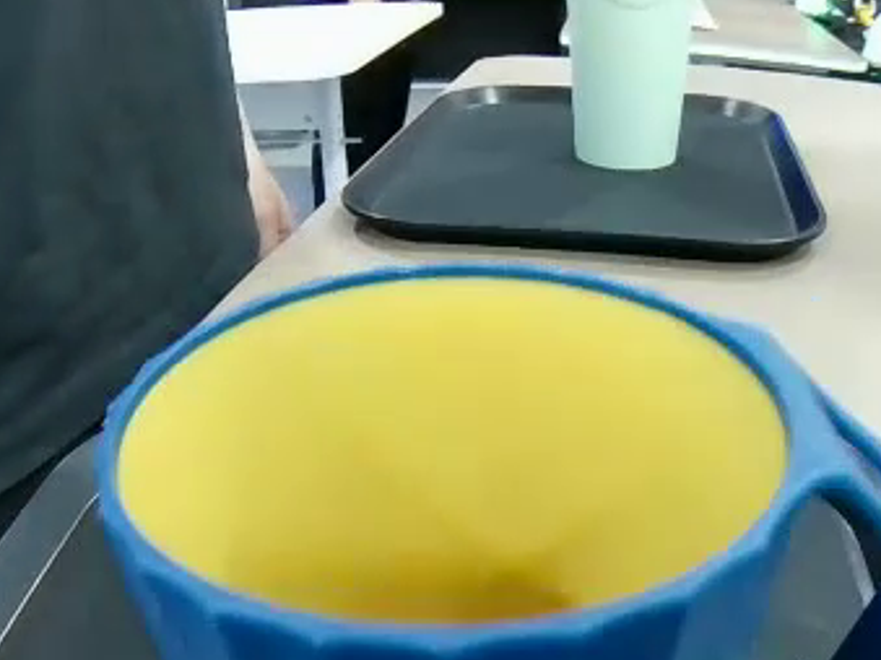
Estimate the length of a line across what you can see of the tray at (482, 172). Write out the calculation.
Real span ≈ 26.2 cm
Edges: (375, 158), (810, 184)
Apparent span = √((810 − 375)² + (184 − 158)²) = 436 px
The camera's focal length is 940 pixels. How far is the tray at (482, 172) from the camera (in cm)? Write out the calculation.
Depth = focal length × real span ÷ apparent span = 940 × 26.2 ÷ 436 = 56.5 cm
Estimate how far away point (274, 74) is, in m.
0.948
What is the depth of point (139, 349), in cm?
41.8
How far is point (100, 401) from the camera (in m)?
0.398
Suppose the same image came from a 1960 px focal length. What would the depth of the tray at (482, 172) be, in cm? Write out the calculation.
Depth = focal length × real span ÷ apparent span = 1960 × 26.2 ÷ 436 = 117.8 cm
